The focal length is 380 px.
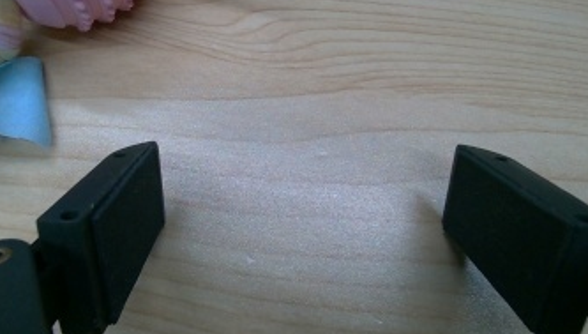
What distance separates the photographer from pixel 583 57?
0.429ft

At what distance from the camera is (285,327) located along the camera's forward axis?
90mm

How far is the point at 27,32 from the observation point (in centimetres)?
12.3

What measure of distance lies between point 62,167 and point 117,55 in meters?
0.041

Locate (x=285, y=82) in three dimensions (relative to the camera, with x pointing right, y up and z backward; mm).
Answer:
(-3, 27, -120)

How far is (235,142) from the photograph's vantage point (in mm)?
110

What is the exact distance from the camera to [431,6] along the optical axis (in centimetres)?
13.8

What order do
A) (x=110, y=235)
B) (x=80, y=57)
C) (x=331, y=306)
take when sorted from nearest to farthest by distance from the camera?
1. (x=110, y=235)
2. (x=331, y=306)
3. (x=80, y=57)

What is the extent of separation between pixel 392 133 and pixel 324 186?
0.089 feet

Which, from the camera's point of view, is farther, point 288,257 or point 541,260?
point 288,257

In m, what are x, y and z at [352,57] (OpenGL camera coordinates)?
(0.019, 0.036, -0.126)

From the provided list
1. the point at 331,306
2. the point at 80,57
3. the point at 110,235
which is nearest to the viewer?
the point at 110,235

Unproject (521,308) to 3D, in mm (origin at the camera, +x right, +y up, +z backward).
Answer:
(40, -25, -71)

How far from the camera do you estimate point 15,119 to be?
102mm

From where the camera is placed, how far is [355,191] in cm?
10.6

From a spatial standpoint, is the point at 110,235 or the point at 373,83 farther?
the point at 373,83

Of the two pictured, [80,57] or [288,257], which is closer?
[288,257]

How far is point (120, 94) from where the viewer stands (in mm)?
115

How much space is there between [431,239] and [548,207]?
0.038m

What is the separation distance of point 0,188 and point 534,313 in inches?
4.99

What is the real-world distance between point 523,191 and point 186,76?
0.314 feet

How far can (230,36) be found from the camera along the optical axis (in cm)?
12.8
